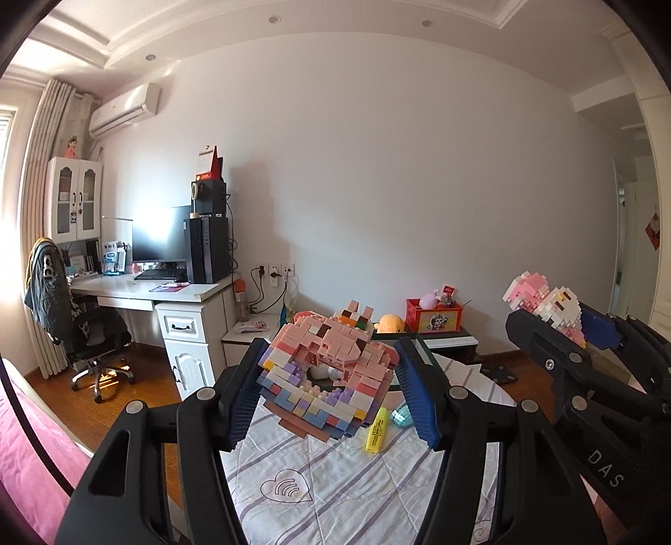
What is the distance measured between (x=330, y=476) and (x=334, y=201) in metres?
1.490

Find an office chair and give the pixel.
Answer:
[84,330]

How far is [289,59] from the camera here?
1.386 metres

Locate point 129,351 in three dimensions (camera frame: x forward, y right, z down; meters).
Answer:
(1.761, -1.823, 0.691)

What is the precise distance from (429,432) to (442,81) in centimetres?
216.1

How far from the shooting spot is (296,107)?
1465 millimetres

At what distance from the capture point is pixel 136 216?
1439mm

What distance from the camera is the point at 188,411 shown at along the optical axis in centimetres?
6.1

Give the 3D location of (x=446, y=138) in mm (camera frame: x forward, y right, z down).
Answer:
(1476, 816, -952)

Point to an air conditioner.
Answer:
[125, 109]

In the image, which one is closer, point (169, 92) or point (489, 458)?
point (489, 458)

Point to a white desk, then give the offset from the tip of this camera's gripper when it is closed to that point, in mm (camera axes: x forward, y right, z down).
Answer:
(193,293), offset (1018, -665, 53)

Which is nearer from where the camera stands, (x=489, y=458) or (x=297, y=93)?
(x=489, y=458)

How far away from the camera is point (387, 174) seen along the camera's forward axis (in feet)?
5.034

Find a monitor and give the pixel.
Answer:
(161, 239)

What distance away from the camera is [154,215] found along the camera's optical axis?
143.8 cm

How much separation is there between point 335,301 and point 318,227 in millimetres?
486

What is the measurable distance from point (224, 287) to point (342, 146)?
1.142 meters

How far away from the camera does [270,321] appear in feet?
5.093

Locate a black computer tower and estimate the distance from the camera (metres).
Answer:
[209,247], 1.288 metres

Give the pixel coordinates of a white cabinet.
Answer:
(73, 199)

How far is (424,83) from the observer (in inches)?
55.11
